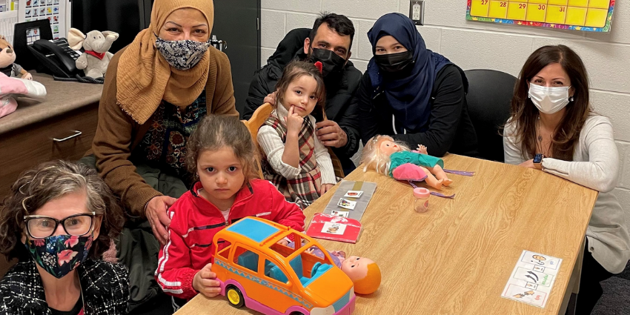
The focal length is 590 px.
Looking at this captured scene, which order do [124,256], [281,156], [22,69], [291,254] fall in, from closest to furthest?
[291,254] → [124,256] → [281,156] → [22,69]

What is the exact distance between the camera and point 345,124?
111 inches

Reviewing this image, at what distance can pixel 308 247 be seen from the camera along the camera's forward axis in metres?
1.43

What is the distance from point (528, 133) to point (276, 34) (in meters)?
1.87

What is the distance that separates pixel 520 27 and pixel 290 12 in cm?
141

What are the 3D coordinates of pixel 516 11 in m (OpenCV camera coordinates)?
(1.07, -0.77, 3.11)

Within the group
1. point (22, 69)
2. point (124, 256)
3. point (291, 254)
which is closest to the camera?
point (291, 254)

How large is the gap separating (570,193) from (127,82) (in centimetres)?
167

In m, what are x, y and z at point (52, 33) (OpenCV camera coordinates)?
(-1.37, -0.65, 3.07)

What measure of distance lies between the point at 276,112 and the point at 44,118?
925mm

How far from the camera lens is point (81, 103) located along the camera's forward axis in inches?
98.6

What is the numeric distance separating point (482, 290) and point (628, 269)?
2012 millimetres

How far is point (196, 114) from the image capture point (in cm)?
229

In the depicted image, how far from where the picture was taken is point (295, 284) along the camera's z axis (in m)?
1.32

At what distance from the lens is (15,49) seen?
9.37ft

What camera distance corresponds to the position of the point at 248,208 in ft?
5.55

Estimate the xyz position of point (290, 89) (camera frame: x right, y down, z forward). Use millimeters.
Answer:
(-98, -269, 2311)

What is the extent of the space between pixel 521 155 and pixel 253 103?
127 centimetres

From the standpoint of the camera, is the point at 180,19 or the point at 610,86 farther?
the point at 610,86

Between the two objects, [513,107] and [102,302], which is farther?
[513,107]

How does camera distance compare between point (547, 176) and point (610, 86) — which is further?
point (610, 86)

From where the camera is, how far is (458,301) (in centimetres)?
150

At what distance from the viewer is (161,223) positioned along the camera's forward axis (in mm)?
1963
